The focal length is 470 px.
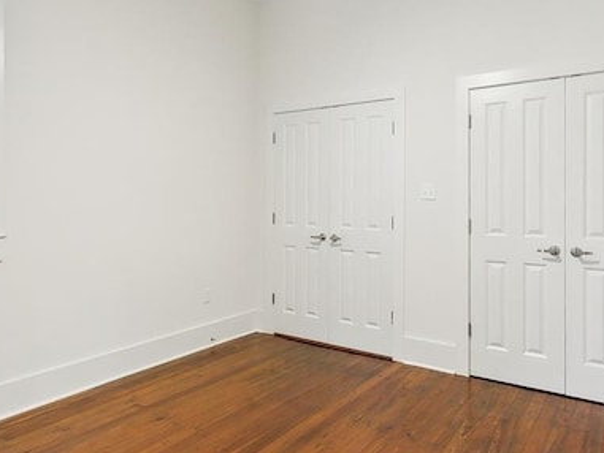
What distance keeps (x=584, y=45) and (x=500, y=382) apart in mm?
2297

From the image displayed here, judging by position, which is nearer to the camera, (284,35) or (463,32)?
(463,32)

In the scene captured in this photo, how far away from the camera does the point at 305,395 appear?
3.10 metres

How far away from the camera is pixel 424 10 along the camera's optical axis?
3.43 meters

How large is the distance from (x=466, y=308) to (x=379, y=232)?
902 mm

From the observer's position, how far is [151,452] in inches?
96.5

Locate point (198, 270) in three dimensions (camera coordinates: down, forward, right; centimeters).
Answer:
(36, 403, -85)

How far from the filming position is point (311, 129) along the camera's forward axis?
4.15 metres

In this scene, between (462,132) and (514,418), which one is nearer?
(514,418)

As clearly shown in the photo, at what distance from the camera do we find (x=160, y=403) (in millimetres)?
3031

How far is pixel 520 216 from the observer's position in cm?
307

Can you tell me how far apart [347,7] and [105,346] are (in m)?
3.23

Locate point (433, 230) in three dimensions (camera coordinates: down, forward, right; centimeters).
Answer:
(3, 348, 100)

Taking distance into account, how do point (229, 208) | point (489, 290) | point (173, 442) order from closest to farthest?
point (173, 442) < point (489, 290) < point (229, 208)

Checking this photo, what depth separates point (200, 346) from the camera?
401 centimetres

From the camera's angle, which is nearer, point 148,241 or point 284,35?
point 148,241

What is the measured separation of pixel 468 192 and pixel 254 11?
271cm

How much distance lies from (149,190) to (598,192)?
3.10m

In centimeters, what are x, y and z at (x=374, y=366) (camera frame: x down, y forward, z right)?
(107, 359, 57)

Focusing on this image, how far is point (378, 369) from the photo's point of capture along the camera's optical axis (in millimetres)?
3522

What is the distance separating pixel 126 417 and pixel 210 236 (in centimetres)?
165

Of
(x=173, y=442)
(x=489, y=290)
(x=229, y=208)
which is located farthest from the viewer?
(x=229, y=208)

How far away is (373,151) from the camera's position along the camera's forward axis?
3777 millimetres
